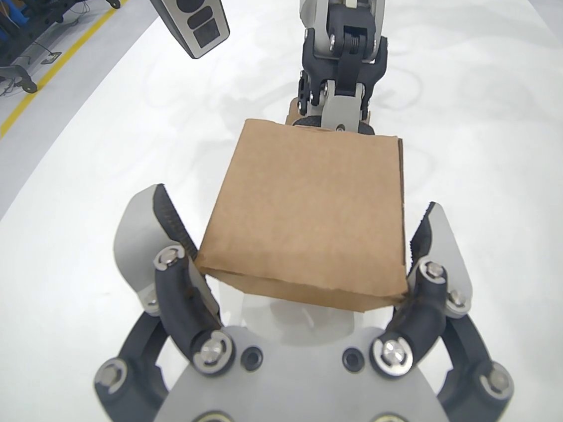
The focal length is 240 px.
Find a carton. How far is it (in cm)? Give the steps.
Position in the image: (309, 218)
Opposite edges: (215, 203), (403, 227)
Size in the image = √((403 - 215)² + (227 - 203)²) = 190 px
True size ≈ 8.0 cm
Distance from the camera = focal length × true size / size in the image = 240 × 8.0 / 190 = 10.1 cm
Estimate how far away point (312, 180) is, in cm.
10.6
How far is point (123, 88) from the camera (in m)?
0.264
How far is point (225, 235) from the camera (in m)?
0.095
